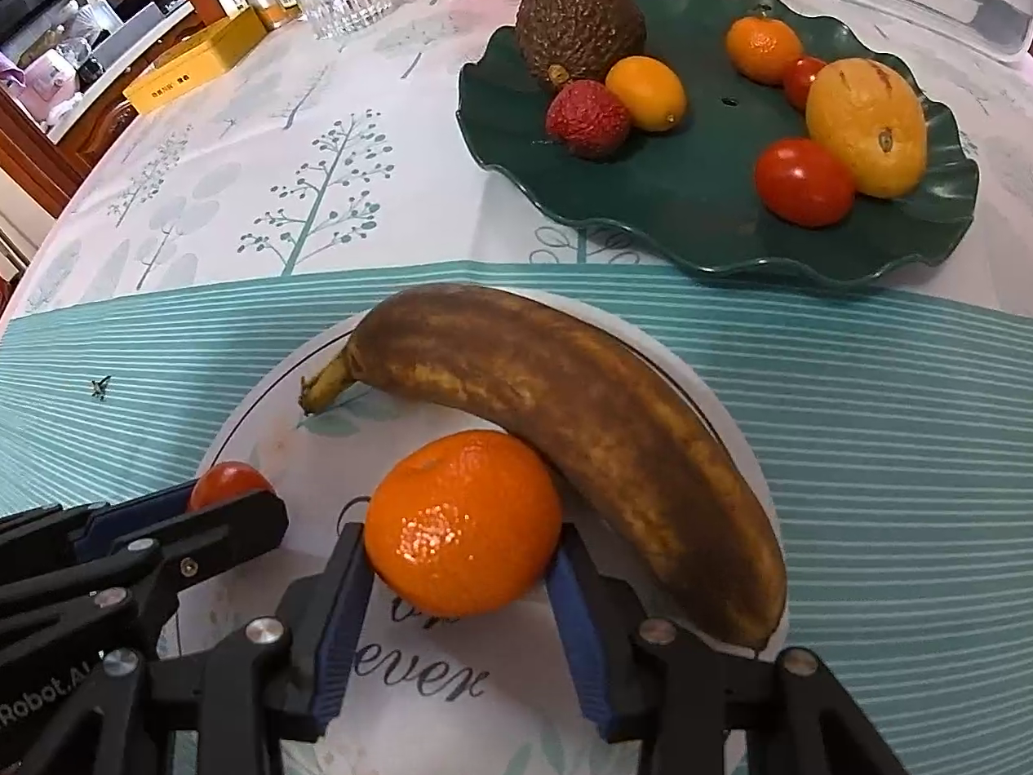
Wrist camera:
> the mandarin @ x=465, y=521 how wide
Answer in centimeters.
Something like 4.5 cm.
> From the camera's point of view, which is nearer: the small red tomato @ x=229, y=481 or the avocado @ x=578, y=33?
It's the small red tomato.
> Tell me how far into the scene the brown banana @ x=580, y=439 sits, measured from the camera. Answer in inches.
4.3 in.
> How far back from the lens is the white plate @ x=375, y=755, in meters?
Roughly 0.115 m.
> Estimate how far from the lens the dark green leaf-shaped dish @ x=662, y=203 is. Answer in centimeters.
Looks like 15.5 cm.
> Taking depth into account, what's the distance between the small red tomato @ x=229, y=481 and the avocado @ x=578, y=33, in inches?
About 8.5 in apart.
